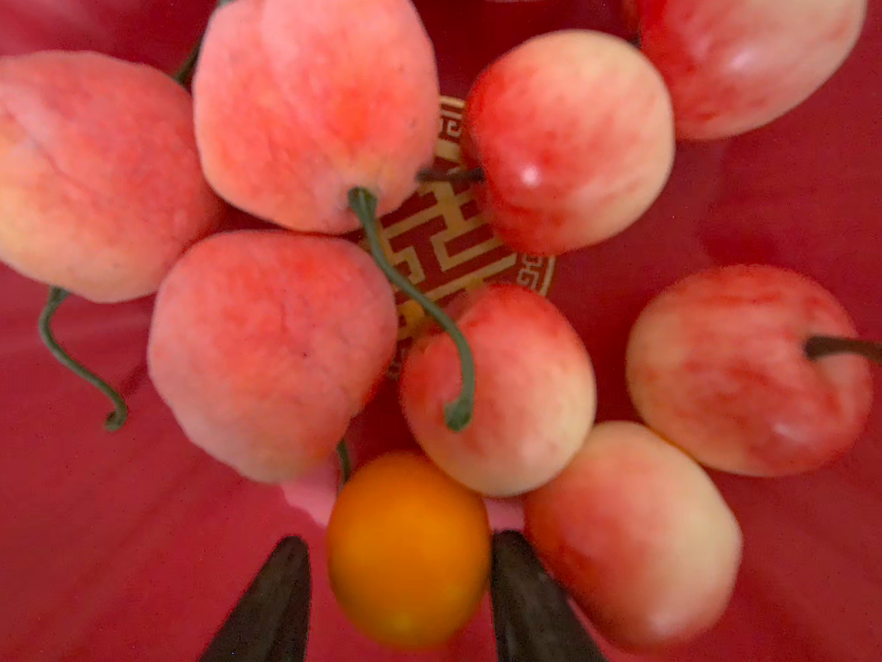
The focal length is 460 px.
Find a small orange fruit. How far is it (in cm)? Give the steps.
Position in the image: (408, 524)
Edge pixels: (327, 550), (490, 550)
Apparent size = 490 - 327 = 163 px
Real size ≈ 2.9 cm
Depth = focal length · real size / apparent size = 460 · 2.9 / 163 = 8.2 cm
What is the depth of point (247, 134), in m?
0.068
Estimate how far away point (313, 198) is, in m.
0.074
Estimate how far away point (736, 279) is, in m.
0.080
